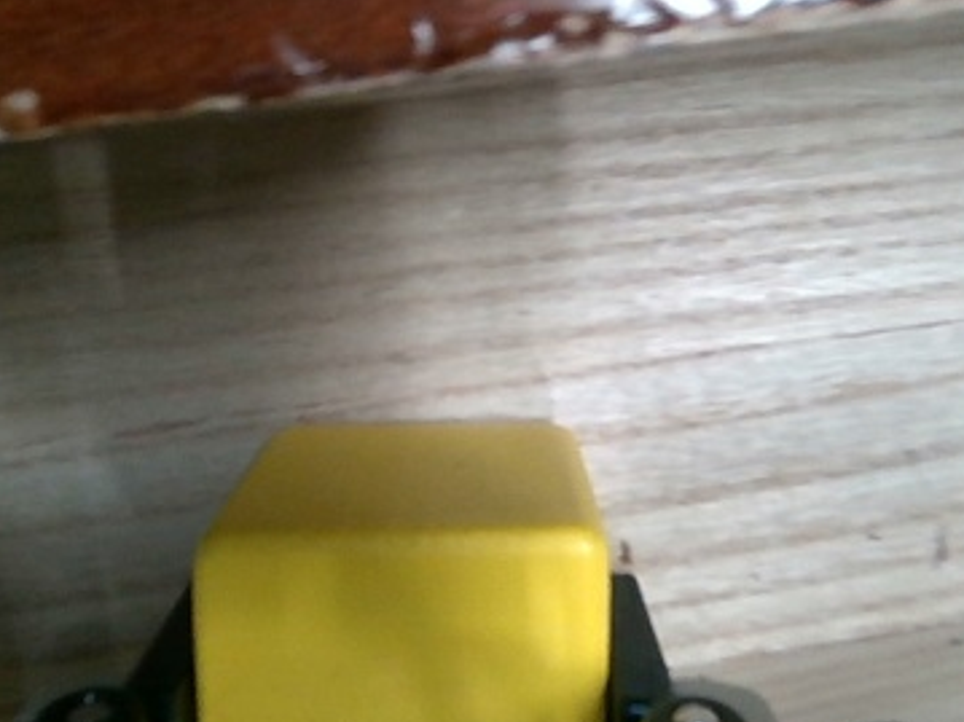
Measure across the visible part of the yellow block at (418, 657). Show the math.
True span ≈ 4.9 cm
Endpoints: (197, 657), (608, 657)
Span in pixels = 608 - 197 = 411 px
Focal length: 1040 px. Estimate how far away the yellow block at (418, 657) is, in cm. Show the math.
Depth = focal length × true span / span in pixels = 1040 × 4.9 / 411 = 12.4 cm
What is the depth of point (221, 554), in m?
0.121
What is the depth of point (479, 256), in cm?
17.0
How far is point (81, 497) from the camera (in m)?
0.166
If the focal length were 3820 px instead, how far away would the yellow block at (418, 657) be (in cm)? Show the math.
Depth = focal length × true span / span in pixels = 3820 × 4.9 / 411 = 45.5 cm
